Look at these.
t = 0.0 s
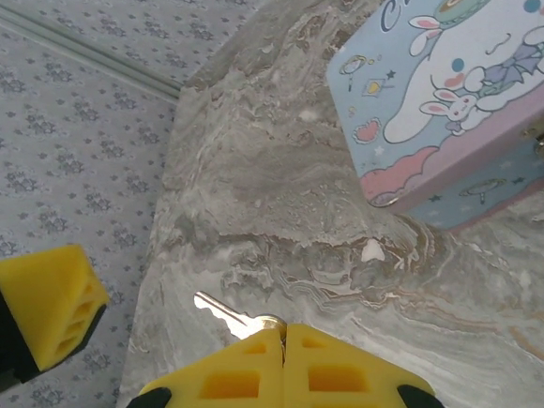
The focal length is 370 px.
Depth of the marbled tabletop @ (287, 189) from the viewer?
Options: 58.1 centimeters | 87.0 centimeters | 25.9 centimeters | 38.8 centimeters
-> 38.8 centimeters
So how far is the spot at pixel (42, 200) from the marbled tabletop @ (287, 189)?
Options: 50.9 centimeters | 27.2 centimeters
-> 50.9 centimeters
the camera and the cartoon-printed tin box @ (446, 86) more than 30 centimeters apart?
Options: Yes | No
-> No
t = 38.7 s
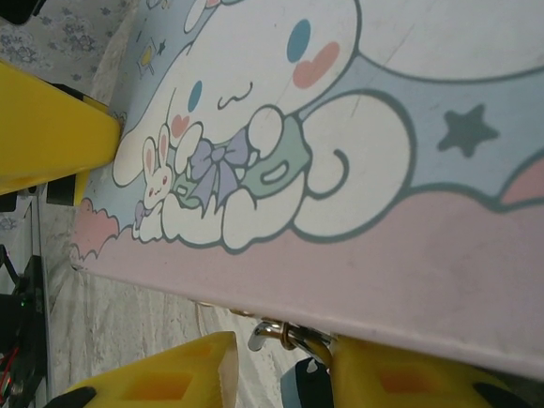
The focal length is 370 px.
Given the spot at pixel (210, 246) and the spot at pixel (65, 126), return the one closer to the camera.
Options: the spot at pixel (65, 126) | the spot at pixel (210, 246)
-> the spot at pixel (210, 246)
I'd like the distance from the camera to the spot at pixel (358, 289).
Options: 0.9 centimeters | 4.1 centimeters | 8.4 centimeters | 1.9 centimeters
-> 4.1 centimeters
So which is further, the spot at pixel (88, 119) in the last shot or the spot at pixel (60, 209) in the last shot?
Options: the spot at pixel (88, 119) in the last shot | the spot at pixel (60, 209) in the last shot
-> the spot at pixel (60, 209) in the last shot
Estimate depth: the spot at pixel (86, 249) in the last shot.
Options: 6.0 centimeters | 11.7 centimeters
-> 11.7 centimeters
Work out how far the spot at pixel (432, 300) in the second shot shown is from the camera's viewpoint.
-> 3.5 centimeters.
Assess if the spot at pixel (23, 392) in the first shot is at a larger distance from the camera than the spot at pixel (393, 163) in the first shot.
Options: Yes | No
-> Yes
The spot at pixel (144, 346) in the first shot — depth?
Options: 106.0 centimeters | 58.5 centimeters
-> 58.5 centimeters
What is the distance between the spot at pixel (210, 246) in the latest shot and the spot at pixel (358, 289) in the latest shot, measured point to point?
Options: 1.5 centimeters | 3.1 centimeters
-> 3.1 centimeters
